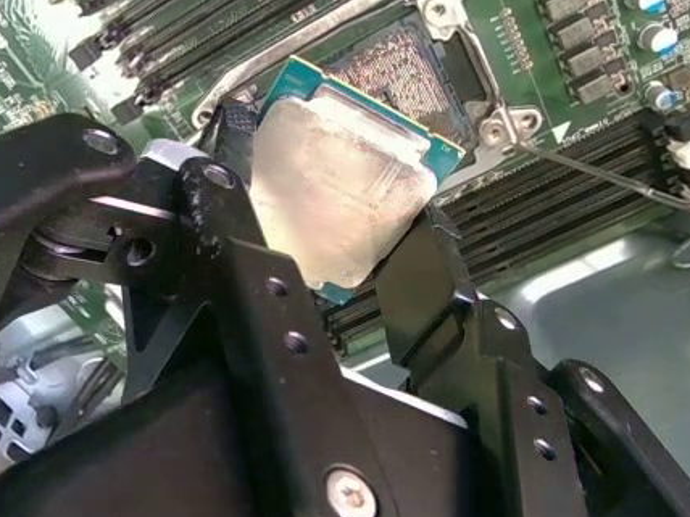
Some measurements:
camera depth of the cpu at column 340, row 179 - 6 in
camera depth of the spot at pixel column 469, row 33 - 8 in
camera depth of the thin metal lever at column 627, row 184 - 9 in
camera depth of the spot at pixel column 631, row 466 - 4 in
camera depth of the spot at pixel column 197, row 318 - 3 in
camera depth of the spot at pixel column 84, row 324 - 10 in
